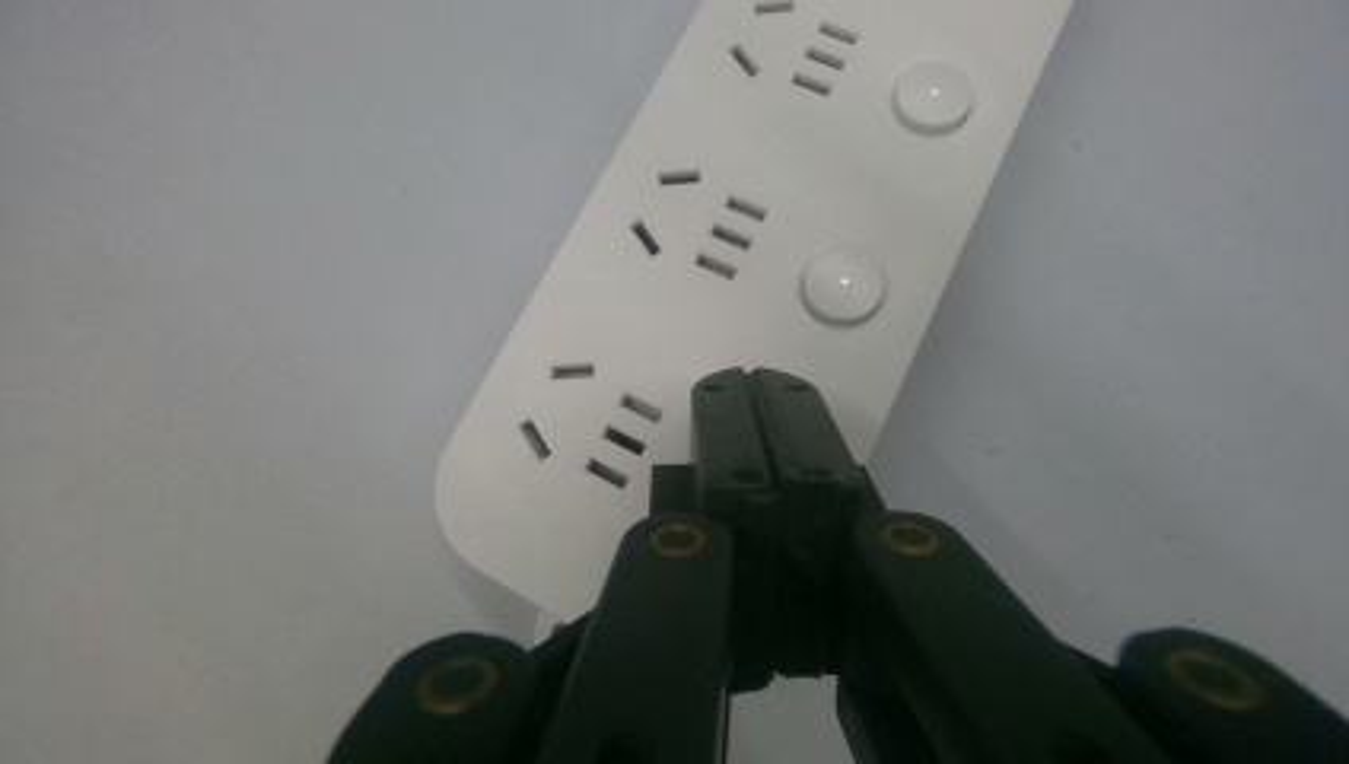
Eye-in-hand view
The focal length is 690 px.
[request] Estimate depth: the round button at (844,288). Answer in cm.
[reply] 12.3
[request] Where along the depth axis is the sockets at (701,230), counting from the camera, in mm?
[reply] 128
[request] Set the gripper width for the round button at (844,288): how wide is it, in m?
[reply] 0.014
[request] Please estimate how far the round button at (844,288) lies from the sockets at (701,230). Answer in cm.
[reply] 2.8
